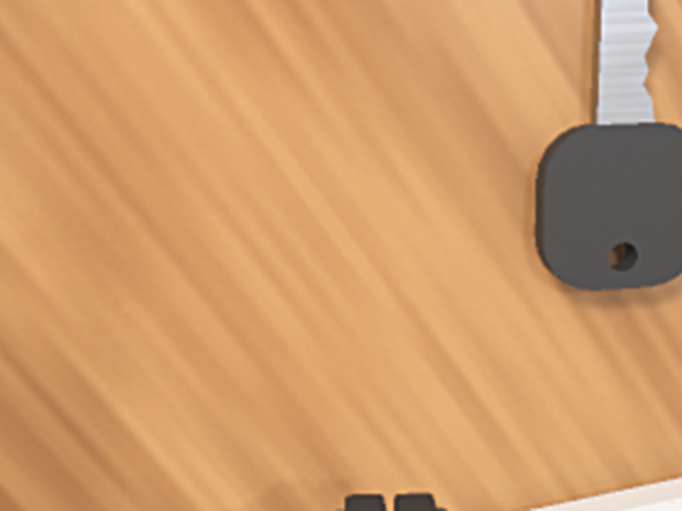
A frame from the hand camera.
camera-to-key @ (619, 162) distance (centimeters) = 11
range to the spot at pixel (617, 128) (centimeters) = 11
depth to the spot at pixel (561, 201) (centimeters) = 11
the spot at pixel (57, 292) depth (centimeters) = 11
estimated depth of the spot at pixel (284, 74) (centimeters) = 11
